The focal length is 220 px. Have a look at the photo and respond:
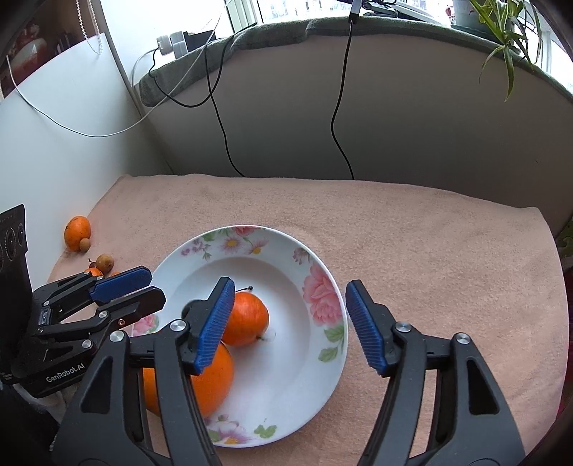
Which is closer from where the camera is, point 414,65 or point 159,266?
point 159,266

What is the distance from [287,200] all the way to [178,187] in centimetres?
18.7

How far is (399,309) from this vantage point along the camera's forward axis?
14.8 cm

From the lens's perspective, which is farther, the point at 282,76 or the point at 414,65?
the point at 282,76

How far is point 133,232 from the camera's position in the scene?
277 mm

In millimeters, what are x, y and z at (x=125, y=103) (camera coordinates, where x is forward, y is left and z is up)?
(380, 414, 315)

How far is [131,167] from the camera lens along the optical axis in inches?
17.85

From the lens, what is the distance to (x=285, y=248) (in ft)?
0.56

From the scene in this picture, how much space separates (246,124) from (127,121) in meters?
0.35

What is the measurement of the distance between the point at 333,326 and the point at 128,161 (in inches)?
23.16

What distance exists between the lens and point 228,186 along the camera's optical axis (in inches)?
11.39

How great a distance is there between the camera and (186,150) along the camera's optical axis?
48.7cm

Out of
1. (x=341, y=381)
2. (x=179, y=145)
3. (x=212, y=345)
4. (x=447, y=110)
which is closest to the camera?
(x=212, y=345)

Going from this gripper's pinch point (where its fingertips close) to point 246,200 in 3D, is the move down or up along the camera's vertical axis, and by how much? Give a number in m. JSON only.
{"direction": "up", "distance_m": 0.068}

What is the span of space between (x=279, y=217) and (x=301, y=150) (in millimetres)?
198

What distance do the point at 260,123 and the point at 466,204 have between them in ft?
1.13

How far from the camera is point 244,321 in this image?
132 millimetres

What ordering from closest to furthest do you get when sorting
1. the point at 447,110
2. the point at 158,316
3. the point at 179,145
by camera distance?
the point at 158,316
the point at 447,110
the point at 179,145

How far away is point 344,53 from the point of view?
23.2 centimetres

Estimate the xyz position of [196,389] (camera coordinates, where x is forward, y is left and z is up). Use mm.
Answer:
(86, 49, -86)

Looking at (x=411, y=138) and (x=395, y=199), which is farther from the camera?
(x=411, y=138)

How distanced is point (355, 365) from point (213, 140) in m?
0.46

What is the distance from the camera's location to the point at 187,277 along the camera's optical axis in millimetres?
187

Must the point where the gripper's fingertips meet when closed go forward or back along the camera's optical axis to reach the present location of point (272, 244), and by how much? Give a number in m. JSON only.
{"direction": "forward", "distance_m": 0.049}

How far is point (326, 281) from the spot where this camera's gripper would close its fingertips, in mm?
29

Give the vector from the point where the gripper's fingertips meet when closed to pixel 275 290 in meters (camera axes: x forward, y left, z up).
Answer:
(0.041, 0.011, -0.014)

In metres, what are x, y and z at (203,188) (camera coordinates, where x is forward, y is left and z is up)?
(0.298, 0.122, 0.055)
